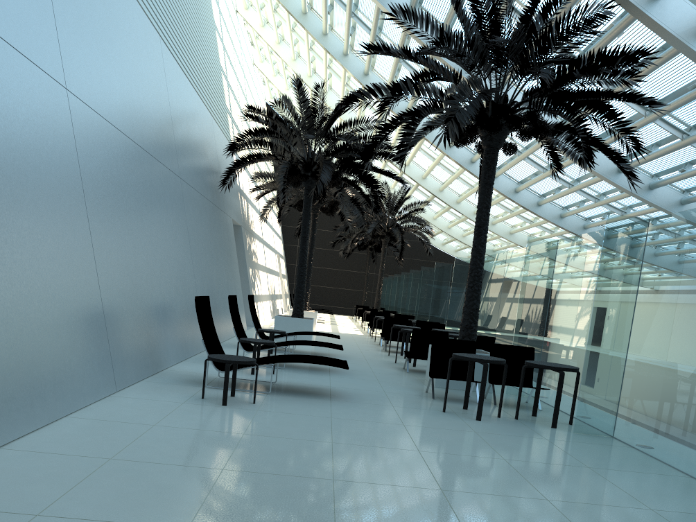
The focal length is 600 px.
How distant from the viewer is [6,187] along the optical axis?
5.14 m

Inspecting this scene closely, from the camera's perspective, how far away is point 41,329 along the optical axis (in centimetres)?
523

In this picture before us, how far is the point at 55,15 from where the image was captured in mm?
6931

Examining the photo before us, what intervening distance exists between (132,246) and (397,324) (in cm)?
954

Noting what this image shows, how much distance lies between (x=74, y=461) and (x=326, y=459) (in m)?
1.91

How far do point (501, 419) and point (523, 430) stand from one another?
598 mm

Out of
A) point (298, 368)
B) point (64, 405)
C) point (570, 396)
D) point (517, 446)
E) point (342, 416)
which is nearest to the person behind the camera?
point (64, 405)

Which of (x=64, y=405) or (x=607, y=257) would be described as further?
(x=607, y=257)

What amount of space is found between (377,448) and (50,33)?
5355 millimetres

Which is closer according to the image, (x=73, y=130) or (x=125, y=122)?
(x=73, y=130)

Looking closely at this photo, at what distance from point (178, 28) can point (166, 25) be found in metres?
1.33

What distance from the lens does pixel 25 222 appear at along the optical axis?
17.5 feet

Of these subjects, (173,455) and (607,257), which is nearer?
(173,455)

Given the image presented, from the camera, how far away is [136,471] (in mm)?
4023

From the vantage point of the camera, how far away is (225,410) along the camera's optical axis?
635 cm

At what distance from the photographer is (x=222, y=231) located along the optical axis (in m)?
16.0

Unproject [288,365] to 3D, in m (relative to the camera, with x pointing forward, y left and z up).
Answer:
(10.77, 1.07, -1.87)

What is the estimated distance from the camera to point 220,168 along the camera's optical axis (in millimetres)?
17308

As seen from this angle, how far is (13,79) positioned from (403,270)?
3611 cm

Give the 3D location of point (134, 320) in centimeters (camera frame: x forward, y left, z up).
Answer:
(778, 274, -76)

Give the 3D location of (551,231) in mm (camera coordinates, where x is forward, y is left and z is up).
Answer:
(25671, -8437, 1160)

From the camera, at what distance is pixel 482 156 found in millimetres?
12449

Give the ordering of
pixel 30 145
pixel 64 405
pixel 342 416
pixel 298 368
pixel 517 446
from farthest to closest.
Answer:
pixel 298 368, pixel 342 416, pixel 517 446, pixel 30 145, pixel 64 405
